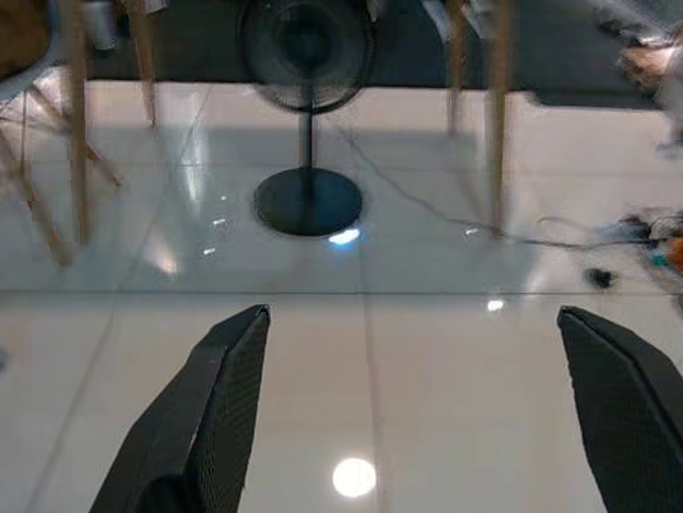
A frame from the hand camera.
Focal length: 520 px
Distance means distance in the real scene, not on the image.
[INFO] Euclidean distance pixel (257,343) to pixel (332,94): 115 cm.
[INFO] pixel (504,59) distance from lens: 108 cm.
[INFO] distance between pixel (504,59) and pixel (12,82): 98 cm.
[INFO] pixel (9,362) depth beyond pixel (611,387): 92 cm.
